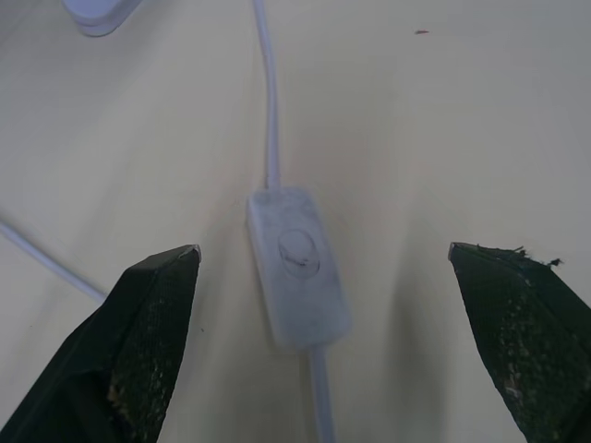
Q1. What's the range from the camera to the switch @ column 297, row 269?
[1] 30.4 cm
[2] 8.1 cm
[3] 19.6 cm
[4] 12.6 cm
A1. 4

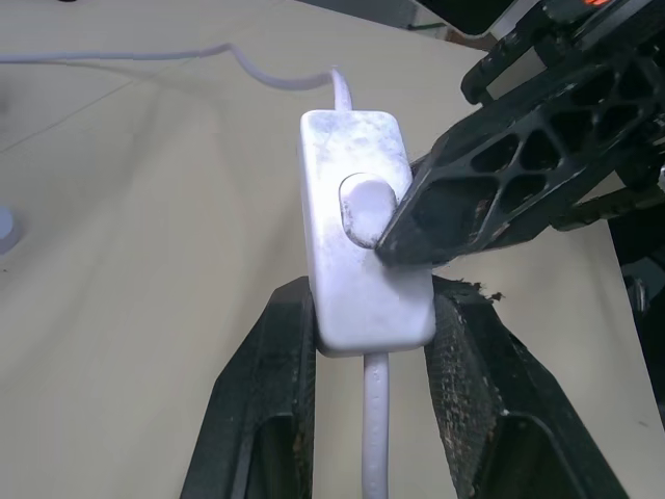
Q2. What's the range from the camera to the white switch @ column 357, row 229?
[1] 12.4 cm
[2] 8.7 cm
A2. 2

